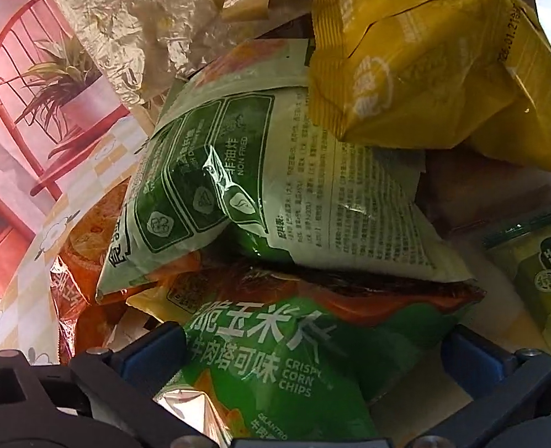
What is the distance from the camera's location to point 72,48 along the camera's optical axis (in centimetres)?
77.1

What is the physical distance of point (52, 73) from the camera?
770 mm

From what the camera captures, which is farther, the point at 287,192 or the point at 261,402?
the point at 287,192

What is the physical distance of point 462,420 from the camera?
60 mm

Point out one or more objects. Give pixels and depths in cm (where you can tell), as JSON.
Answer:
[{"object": "green crisp corn chips bag", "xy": [293, 365], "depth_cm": 10.2}, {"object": "crumpled yellow foil bag", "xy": [442, 67], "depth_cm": 11.5}, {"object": "orange bag", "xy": [89, 249]}]

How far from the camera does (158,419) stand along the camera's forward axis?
64 millimetres

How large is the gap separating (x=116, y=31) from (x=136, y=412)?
256mm

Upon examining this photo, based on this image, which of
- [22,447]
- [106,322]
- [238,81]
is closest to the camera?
[22,447]

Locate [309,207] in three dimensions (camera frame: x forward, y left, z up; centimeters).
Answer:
(12.1, -1.0, 0.5)

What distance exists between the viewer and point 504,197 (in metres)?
0.171

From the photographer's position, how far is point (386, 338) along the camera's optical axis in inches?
4.34

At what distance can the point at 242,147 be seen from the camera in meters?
0.132

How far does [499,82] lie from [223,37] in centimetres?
17.1

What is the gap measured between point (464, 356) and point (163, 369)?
0.288 feet

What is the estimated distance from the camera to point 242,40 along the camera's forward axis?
236mm

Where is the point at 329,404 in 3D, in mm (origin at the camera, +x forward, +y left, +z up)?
(100, -13, -47)

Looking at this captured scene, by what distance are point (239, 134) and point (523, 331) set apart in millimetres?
138

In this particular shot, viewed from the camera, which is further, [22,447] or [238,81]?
[238,81]
